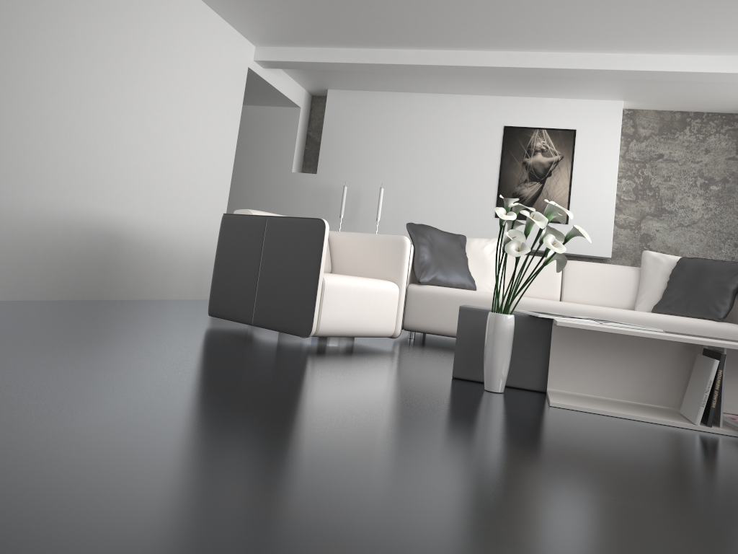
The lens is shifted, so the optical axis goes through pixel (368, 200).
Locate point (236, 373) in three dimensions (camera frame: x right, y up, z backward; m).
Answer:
(-0.47, -0.61, -2.25)

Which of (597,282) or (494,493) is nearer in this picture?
(494,493)

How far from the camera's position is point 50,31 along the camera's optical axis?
150 inches

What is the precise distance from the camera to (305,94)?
762cm

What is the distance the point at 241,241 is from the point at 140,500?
2.67 meters

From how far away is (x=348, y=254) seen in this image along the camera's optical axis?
4049 millimetres

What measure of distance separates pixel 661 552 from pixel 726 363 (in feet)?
5.61

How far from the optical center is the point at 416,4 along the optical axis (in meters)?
4.89

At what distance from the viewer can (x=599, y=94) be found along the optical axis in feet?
21.1

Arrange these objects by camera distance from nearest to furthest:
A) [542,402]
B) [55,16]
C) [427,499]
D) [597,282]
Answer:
[427,499]
[542,402]
[55,16]
[597,282]

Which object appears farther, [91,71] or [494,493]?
[91,71]

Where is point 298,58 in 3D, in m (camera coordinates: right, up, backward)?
(-0.68, 1.38, -6.16)

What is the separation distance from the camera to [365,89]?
7.31 meters

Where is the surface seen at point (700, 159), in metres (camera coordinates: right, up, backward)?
(3.42, 0.43, -6.55)

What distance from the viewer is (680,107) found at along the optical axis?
6.54m

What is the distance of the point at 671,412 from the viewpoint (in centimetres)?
248

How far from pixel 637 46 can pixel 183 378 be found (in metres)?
4.56

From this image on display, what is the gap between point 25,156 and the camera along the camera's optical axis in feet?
12.2

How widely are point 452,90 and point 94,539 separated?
21.1ft

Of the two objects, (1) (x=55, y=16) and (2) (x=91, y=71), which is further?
(2) (x=91, y=71)

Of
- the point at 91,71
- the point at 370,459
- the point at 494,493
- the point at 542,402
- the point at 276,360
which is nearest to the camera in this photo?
the point at 494,493

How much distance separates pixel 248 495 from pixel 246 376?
3.71 ft

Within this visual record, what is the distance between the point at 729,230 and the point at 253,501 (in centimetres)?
655
